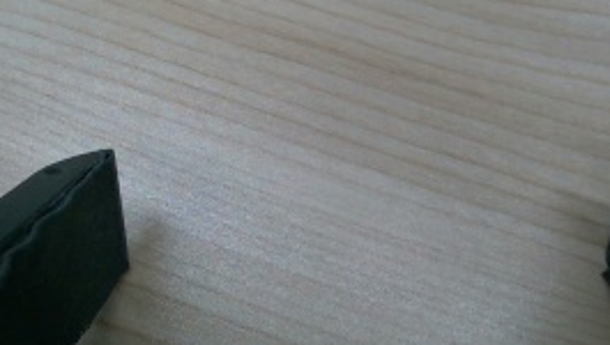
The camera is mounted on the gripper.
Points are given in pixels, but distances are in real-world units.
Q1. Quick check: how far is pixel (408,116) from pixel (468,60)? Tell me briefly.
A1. Estimated: 0.8 inches.

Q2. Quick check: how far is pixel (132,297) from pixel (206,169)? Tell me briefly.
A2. Estimated: 1.1 inches.

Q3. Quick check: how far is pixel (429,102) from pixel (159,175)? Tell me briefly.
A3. Estimated: 2.4 inches.

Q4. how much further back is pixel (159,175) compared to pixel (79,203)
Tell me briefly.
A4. By about 1.3 inches.

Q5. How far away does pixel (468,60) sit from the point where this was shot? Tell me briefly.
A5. Maybe 4.5 inches.

